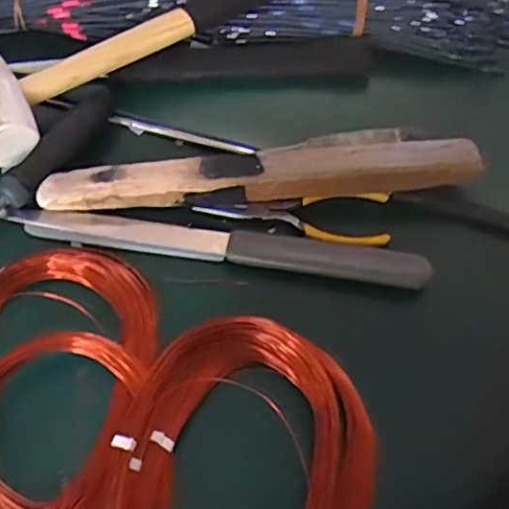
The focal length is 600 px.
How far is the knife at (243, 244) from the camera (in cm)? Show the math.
Edge pixels: (5, 215), (432, 273)
True size parallel to the image plane ~ 26.6 cm
Apparent size = sqrt((432 - 5)**2 + (273 - 215)**2) = 431 px
Depth = focal length * true size / apparent size = 600 * 26.6 / 431 = 37.0 cm
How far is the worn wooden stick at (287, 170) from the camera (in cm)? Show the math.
Edge pixels: (36, 190), (485, 164)
True size parallel to the image plane ~ 28.8 cm
Apparent size = sqrt((485 - 36)**2 + (190 - 164)**2) = 450 px
Depth = focal length * true size / apparent size = 600 * 28.8 / 450 = 38.4 cm
